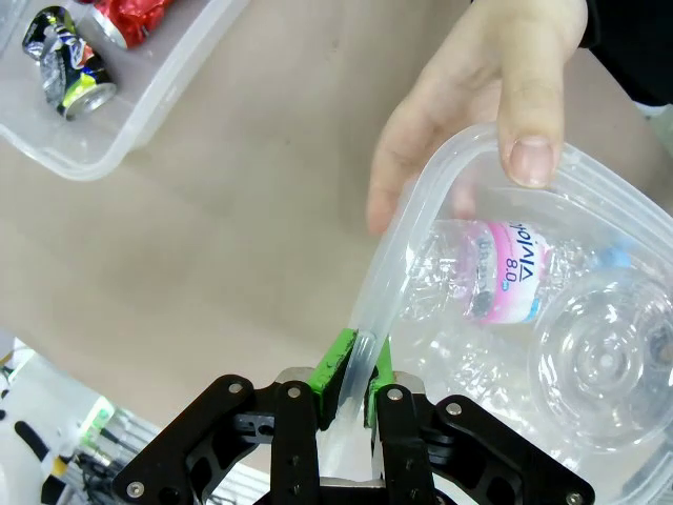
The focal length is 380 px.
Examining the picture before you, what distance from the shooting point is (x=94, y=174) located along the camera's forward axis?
205mm

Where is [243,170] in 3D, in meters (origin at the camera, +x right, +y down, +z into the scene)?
(-0.078, -0.073, 0.306)

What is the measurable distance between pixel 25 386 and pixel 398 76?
1.959 ft

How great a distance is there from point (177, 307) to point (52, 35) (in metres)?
0.282

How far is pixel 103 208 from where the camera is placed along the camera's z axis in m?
0.303

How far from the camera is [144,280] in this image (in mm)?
325

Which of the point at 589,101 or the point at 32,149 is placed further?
the point at 589,101

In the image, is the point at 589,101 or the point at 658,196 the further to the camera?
the point at 658,196

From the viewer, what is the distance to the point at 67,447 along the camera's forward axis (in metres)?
0.404

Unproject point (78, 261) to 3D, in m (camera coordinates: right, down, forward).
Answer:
(-0.252, 0.003, 0.314)

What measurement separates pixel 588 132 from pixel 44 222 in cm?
55.6

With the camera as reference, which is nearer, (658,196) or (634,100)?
(634,100)

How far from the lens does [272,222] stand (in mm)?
320

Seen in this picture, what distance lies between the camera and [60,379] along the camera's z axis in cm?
43.4

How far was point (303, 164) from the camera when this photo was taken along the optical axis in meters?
0.309

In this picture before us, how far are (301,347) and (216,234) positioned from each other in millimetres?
133

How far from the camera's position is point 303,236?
1.068 feet

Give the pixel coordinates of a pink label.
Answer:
(506, 276)
